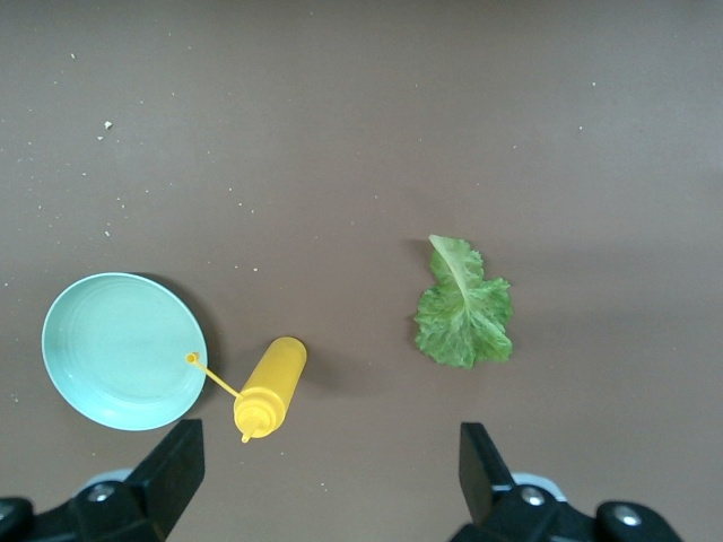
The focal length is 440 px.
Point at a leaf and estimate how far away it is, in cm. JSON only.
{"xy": [465, 311], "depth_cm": 49.5}
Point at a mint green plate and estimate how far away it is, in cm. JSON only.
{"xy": [119, 333], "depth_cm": 53.1}
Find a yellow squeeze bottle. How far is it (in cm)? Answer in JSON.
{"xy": [262, 401], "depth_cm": 38.6}
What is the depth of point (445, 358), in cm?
52.3
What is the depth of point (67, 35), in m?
0.47
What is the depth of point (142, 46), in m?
0.47
